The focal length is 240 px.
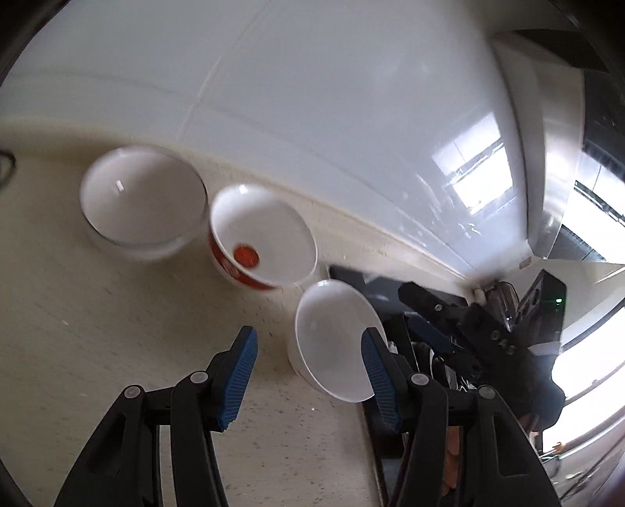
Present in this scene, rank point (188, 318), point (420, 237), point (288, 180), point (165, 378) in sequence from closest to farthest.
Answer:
point (165, 378) < point (188, 318) < point (288, 180) < point (420, 237)

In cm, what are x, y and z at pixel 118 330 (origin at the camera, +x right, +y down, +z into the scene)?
(-13.6, 4.5, 12.8)

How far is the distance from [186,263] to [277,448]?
178mm

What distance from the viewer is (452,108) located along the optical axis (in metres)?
0.206

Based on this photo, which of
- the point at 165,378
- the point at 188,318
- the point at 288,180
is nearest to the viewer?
the point at 165,378

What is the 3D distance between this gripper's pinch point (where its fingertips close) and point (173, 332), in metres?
0.108

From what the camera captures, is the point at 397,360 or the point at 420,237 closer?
the point at 397,360

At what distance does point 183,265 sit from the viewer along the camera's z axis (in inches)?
7.40

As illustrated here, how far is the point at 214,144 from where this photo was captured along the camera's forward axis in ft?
0.744

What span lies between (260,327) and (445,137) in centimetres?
32.3

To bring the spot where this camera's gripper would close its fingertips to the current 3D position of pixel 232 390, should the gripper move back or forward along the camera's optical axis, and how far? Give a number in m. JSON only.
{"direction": "back", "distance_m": 0.055}

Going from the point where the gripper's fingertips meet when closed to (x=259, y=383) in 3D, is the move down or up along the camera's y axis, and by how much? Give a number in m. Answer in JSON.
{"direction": "down", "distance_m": 0.063}

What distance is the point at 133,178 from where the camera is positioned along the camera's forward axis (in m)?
0.153

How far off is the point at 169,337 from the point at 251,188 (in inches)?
5.46

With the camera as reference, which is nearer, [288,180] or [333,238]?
[288,180]

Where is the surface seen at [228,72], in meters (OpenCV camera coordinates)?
(-0.074, -0.179, 0.157)

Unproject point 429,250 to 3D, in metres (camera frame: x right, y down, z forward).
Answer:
(0.294, -0.041, 0.538)

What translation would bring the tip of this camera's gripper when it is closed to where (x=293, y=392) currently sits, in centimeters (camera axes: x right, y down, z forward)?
(-1.4, 8.0, 6.9)

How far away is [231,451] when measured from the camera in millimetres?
136

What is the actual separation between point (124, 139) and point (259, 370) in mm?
274

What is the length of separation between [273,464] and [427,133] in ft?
1.286

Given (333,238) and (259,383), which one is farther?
(333,238)

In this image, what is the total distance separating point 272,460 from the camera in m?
0.151

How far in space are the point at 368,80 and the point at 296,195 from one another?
7.26 inches

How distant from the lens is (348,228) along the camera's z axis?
38.9 centimetres

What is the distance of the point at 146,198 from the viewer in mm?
164

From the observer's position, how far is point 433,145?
26.0 centimetres
